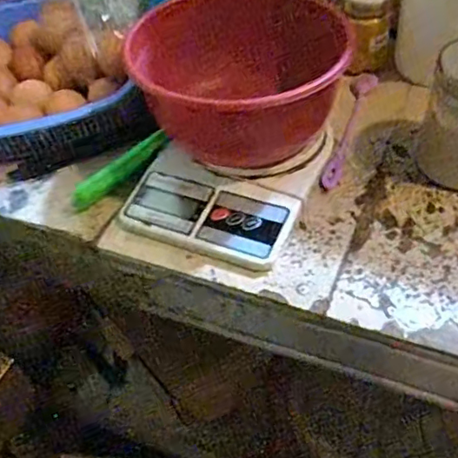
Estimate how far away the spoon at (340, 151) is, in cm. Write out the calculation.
Edge pixels: (368, 74), (322, 190)
Physical span parallel to the image plane ≈ 13.0 cm
Span in the image = sqrt((368 - 322)^2 + (190 - 74)^2) = 125 px
Focal length ≈ 540 px
Depth = focal length * physical span / span in the image = 540 * 13.0 / 125 = 56.2 cm
